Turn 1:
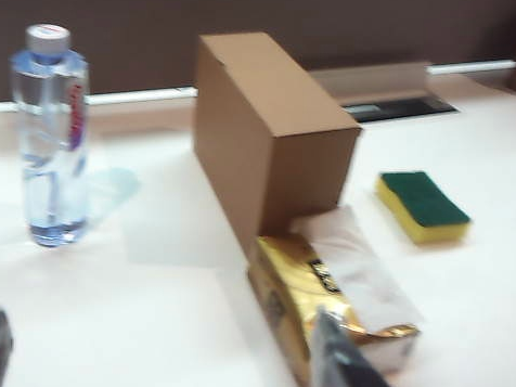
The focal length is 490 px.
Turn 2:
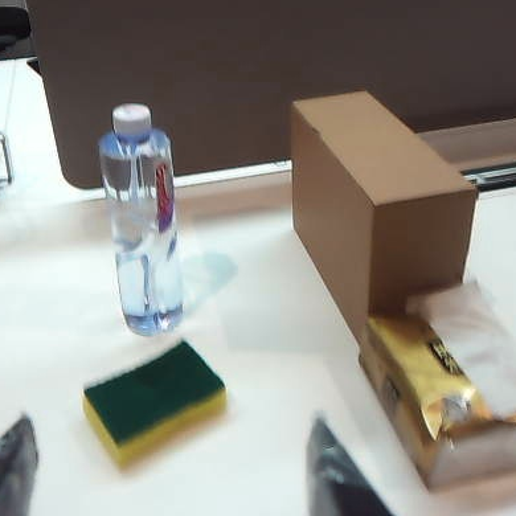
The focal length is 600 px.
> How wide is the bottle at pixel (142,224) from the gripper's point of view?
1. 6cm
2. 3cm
1.
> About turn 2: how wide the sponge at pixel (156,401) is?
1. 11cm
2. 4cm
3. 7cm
3.
